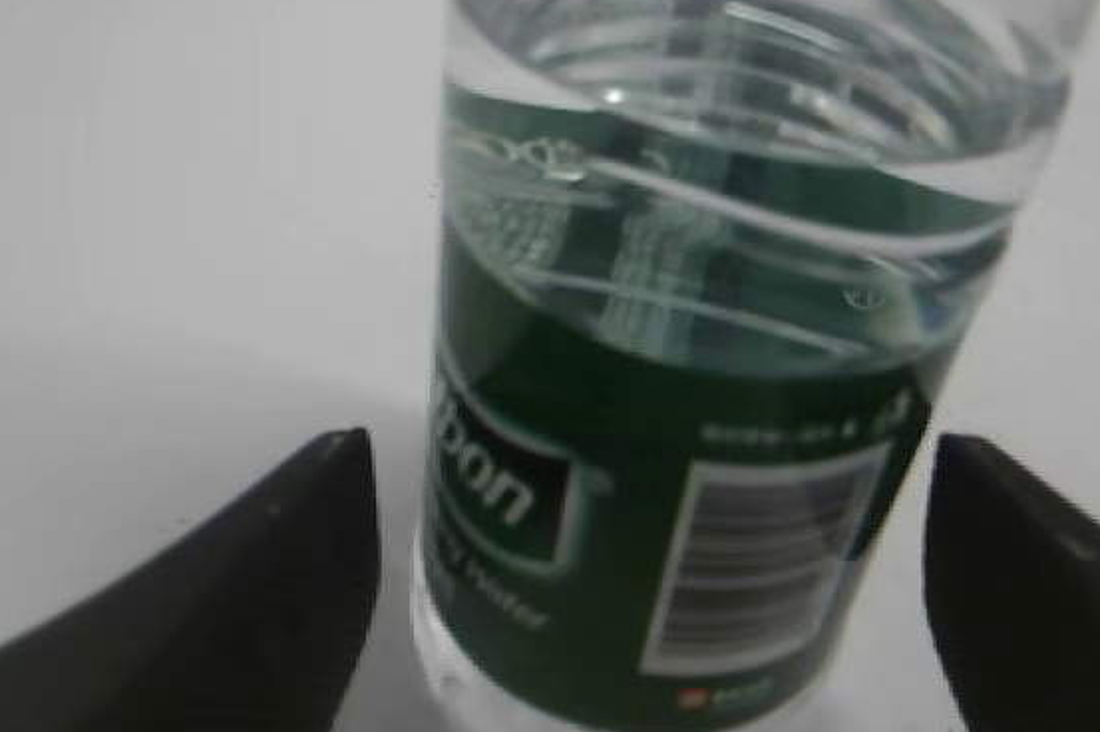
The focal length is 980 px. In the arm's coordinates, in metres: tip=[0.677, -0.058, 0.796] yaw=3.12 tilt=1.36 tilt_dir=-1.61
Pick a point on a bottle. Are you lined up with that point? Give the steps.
Bottle: pixel (721, 374)
Going straight down, the gripper lands at: (622, 690)
Offset right in the picture ≈ 0.002 m
Offset up in the picture ≈ -0.019 m, after correcting for the viewing angle (in raw pixels, the point is above the landing spot)
Picture right, in the arm's axes = (cos(yaw), sin(yaw)) = (cos(3.12), sin(3.12)) = (-1.000, 0.022)
Picture up, in the arm's axes = (-sin(yaw), cos(yaw)) = (-0.022, -1.000)
Move = offset right × picture right + offset up × picture up = 0.002 × (-1.000, 0.022) + (-0.019) × (-0.022, -1.000) = (-0.002, 0.019) m
Target = tip + move = (0.677, -0.058) + (-0.002, 0.019) = (0.675, -0.039) m
Distance to move = √((-0.002)² + 0.019²) = 0.019 m
Lined up (within 0.02 m)? 0.019 < 0.02, so yes
